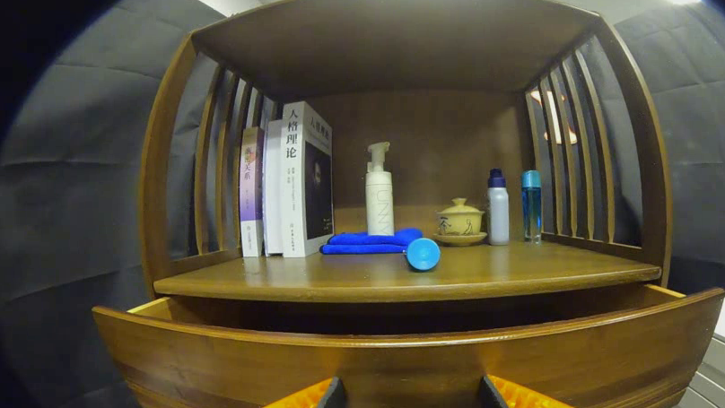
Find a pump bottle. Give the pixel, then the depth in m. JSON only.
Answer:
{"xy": [380, 192], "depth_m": 0.464}

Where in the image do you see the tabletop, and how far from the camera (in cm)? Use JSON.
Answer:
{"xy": [400, 275], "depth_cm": 24.8}

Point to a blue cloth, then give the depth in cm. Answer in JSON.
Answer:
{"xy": [369, 240], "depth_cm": 41.5}

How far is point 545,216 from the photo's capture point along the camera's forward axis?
46.0 cm

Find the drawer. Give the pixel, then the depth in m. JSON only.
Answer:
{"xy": [410, 353], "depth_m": 0.119}

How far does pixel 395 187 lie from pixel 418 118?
17.1cm

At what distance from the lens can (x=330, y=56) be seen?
43.1 cm

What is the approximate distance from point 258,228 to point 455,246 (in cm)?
30.9

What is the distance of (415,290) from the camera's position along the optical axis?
0.203 m

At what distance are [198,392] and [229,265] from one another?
0.783 ft

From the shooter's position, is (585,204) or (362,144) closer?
(585,204)

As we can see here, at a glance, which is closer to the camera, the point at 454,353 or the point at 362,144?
the point at 454,353

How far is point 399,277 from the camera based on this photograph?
0.787 ft

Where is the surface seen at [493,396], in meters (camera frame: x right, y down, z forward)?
(0.055, 0.094, 0.090)

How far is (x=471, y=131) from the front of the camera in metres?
0.551

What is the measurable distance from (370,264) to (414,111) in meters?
0.401

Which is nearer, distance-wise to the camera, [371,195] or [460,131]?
[371,195]

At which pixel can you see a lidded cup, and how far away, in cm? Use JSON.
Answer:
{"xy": [460, 221], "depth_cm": 42.6}

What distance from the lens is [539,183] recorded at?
43.2 centimetres

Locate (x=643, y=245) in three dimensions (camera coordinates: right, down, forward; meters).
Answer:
(0.285, 0.030, 0.196)

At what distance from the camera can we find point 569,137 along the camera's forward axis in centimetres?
36.7

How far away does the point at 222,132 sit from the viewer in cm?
40.8
